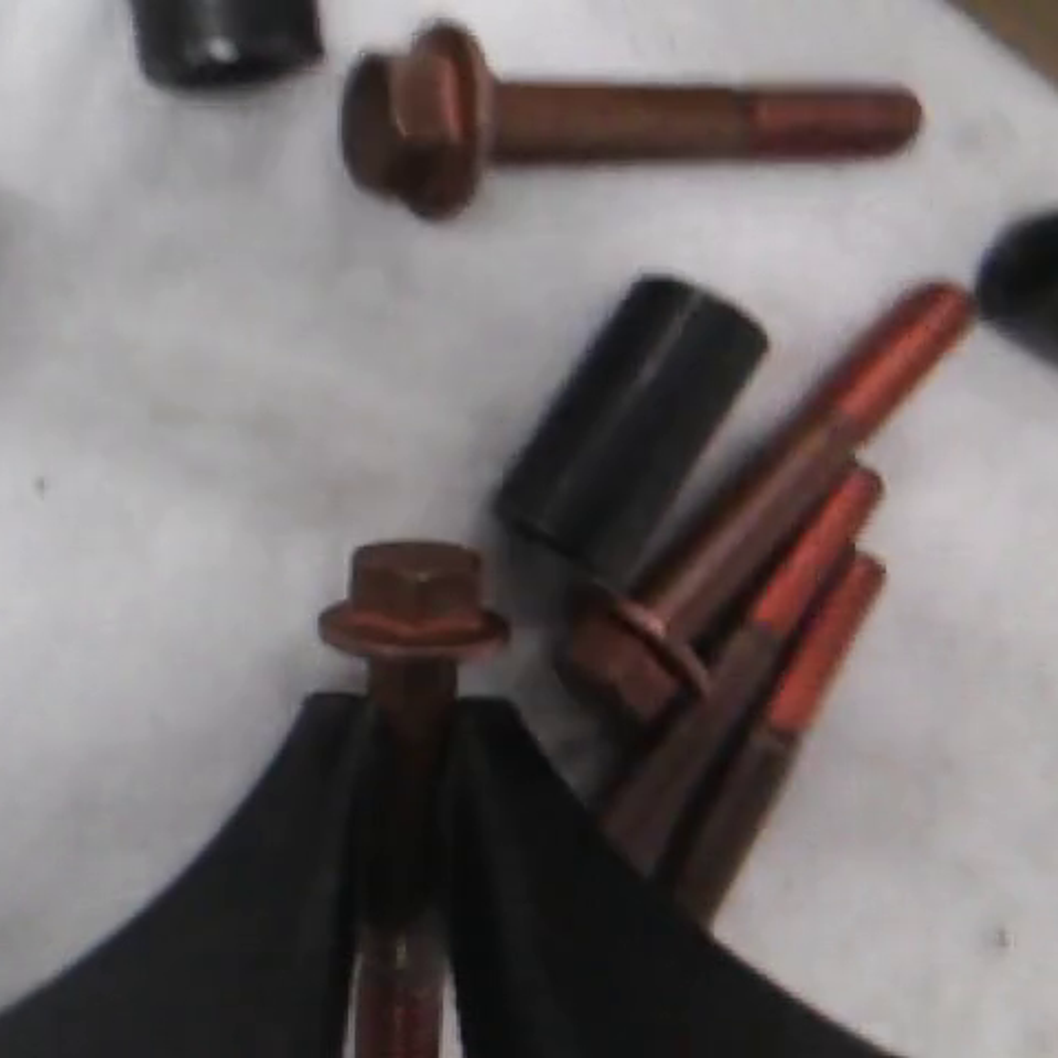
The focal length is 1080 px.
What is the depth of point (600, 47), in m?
0.12
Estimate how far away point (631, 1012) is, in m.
0.06
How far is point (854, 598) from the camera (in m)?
0.14
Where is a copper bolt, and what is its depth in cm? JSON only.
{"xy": [629, 655], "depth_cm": 12.5}
